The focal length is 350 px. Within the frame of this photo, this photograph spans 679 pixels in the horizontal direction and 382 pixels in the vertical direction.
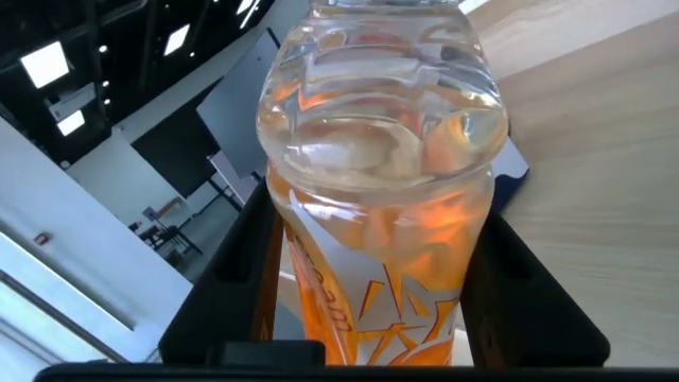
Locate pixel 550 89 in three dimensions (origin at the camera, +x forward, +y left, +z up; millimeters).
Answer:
(521, -320, 153)

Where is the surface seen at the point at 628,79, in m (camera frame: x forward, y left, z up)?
(0.415, -0.350, 0.135)

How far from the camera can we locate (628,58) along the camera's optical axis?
445mm

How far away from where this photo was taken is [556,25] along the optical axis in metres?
0.560

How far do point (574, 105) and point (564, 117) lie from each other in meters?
0.024

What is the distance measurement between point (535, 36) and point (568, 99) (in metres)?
0.189

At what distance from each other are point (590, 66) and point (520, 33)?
0.505 feet

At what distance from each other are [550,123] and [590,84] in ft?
0.255

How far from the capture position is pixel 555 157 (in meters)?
0.395

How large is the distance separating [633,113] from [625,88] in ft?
0.194

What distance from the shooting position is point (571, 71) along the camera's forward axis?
0.518 meters

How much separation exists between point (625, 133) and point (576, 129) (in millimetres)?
60

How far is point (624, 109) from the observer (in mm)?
378

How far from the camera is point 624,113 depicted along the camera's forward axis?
37.5 cm

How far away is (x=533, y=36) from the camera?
594mm

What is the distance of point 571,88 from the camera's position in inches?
19.03

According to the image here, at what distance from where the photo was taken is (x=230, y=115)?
120.1 centimetres

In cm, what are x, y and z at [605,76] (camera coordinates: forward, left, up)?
(44.9, -34.8, 14.9)
